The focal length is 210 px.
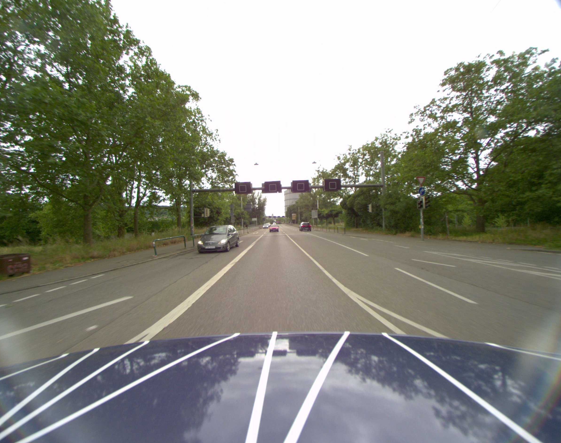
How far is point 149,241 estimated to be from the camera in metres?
15.2

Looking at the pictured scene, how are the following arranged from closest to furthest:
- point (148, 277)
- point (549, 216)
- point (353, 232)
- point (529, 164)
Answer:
point (148, 277), point (529, 164), point (549, 216), point (353, 232)

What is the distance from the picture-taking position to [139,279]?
7.13m

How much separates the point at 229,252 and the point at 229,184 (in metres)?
22.6

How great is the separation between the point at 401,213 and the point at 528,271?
14168 millimetres

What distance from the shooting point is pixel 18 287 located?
6.58 metres

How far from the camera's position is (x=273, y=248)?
1366 cm

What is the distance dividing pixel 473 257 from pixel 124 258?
17.3 meters

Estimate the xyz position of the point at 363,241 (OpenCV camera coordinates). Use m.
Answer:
(6.87, 1.66, 17.87)

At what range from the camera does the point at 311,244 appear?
16.0 m

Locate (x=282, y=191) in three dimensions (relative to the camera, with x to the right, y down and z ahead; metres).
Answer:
(0.19, -3.51, 24.88)

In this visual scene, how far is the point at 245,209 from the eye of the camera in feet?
214

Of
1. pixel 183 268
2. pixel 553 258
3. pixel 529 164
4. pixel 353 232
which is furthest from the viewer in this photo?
pixel 353 232

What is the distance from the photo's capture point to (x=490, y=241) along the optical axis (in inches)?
524

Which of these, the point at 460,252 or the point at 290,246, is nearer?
the point at 460,252

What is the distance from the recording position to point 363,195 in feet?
88.0

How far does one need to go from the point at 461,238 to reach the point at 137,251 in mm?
21839

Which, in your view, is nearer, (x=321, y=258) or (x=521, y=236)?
(x=321, y=258)

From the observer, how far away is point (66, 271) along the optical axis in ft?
28.5

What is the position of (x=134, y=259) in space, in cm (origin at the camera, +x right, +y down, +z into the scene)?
(-764, 200, 1100)

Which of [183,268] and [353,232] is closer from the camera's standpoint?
[183,268]

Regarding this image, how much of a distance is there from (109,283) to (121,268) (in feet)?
8.26

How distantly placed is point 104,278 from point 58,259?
412 centimetres
